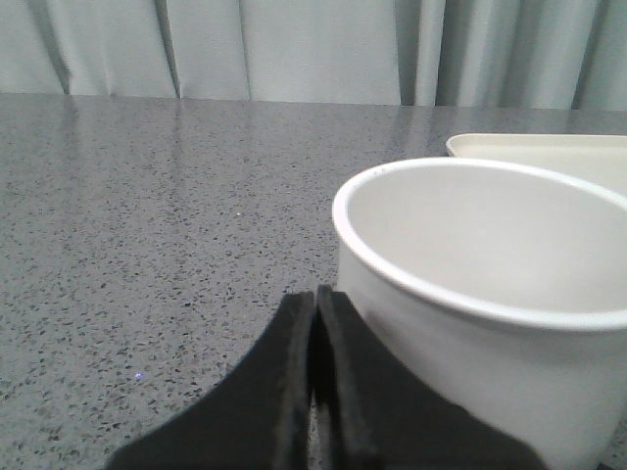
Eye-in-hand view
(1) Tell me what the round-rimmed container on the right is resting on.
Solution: The white, bowl-like container is resting on the speckled grey surface.
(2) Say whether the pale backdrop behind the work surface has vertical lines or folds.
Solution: Yes, the pale backdrop has vertical lines or folds.
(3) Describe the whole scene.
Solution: A white, bowl-like container stands close to the camera on the right of a speckled grey surface, with a flat cream-coloured object partly visible behind it. Dark, blurry gripper parts reach in from the bottom, and a pale backdrop runs along the far edge. The left side of the surface is mostly clear.
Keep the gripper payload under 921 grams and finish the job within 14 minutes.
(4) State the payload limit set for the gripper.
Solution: The gripper payload must stay under 921 grams.
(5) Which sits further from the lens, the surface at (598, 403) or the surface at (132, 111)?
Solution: surface at (132, 111)
